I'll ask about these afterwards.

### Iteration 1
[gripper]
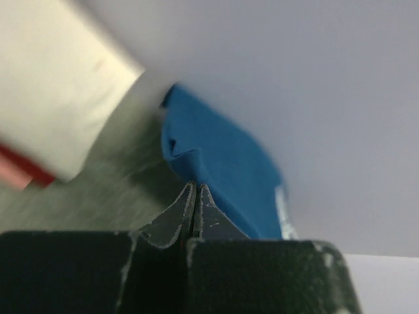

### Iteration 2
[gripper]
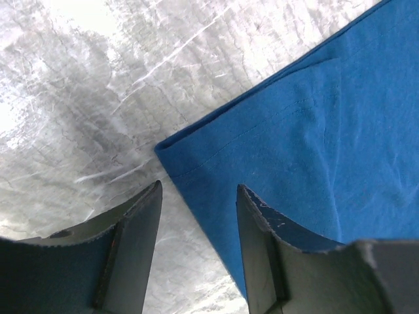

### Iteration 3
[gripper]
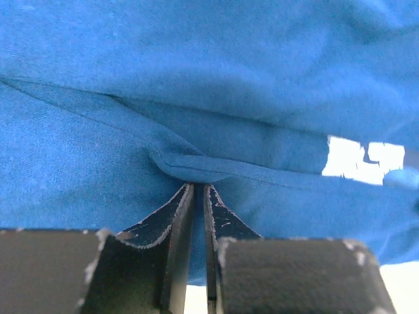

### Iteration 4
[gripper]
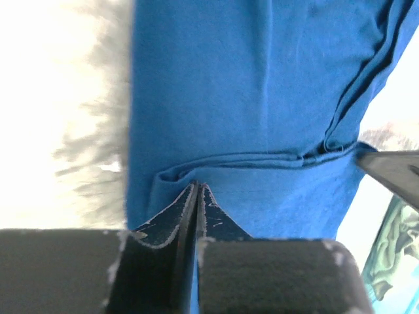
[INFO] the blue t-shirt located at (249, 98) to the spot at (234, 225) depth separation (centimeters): 6
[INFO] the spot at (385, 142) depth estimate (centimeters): 31
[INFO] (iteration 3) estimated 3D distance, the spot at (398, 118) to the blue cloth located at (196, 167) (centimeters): 14
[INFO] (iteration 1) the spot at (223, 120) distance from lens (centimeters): 51
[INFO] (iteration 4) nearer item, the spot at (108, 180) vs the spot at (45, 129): spot at (45, 129)
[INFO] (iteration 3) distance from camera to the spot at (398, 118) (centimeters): 17
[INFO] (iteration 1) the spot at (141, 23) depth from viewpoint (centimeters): 40
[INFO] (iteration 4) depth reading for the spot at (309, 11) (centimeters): 16
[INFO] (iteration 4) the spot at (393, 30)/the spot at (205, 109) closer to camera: spot at (205, 109)
